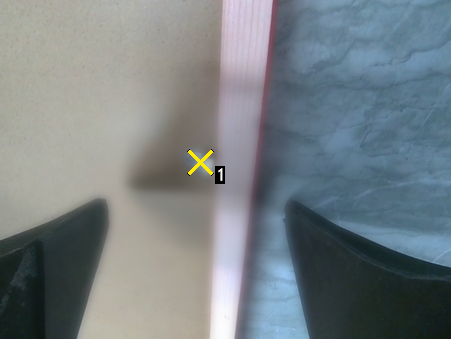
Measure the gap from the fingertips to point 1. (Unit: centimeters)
2.2
